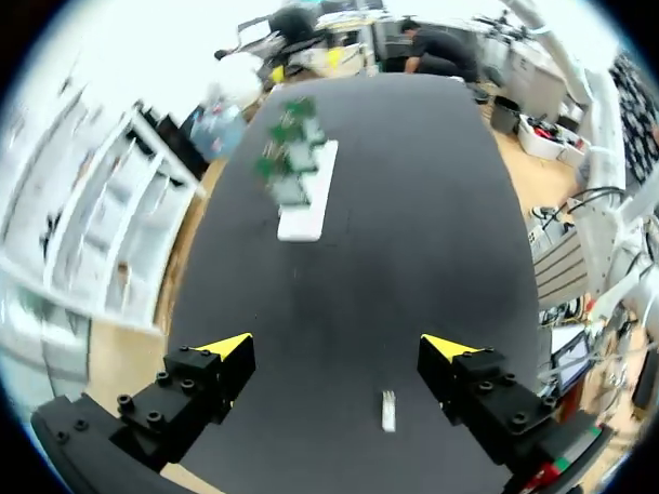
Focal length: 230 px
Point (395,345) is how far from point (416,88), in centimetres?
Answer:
69.7 cm
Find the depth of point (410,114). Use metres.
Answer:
0.482 m
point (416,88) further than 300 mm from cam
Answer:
yes
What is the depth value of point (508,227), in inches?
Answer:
12.2 in
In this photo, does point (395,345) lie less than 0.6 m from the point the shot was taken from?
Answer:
yes
